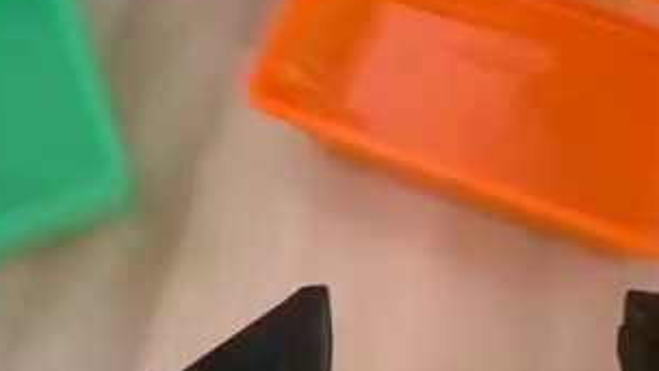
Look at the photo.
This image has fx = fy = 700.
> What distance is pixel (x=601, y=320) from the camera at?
23.8 centimetres.
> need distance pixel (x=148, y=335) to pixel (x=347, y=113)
10.6 centimetres.
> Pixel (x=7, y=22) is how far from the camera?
29.2 centimetres.
